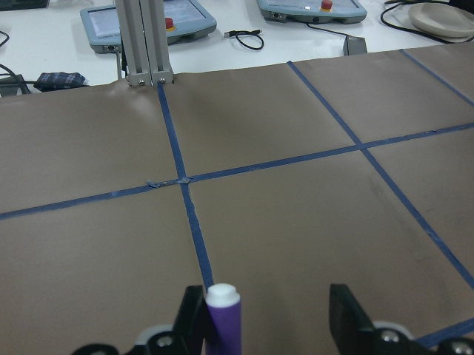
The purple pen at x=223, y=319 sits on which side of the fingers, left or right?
left
